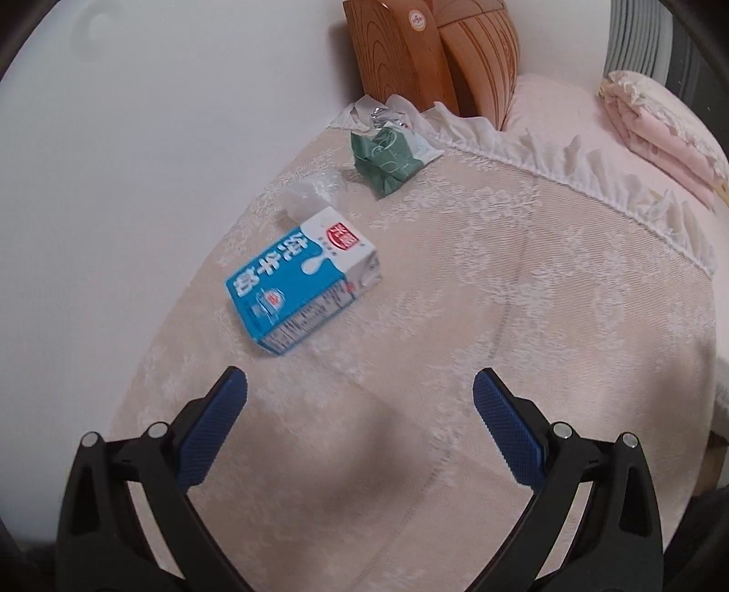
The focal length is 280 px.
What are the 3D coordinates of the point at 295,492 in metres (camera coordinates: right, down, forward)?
(-0.044, 0.138, 0.158)

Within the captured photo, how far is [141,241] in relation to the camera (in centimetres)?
20.2

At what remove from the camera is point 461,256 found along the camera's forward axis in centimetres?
21.8

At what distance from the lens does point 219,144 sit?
235 mm

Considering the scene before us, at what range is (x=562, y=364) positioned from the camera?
6.27 inches

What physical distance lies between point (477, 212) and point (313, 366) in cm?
19.6

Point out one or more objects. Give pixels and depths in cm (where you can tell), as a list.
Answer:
- lace-covered tabletop [500, 283]
- green wrapper [387, 159]: 24.8 cm
- blue milk carton [303, 281]: 18.5 cm
- clear plastic scrap [307, 196]

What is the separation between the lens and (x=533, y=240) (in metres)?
0.208

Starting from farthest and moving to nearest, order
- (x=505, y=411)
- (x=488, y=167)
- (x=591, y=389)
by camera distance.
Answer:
(x=488, y=167) > (x=591, y=389) > (x=505, y=411)

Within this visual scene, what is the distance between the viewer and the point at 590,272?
181mm

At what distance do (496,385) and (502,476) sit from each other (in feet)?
0.343

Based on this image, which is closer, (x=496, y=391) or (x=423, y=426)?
(x=496, y=391)

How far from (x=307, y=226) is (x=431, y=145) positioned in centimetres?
19.0

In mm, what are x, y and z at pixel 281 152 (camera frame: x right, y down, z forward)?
(-97, -180, 308)

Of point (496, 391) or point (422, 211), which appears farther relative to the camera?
point (422, 211)

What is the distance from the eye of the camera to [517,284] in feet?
0.640

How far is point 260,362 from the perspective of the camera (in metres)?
0.208

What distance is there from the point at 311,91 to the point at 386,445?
1.316 feet
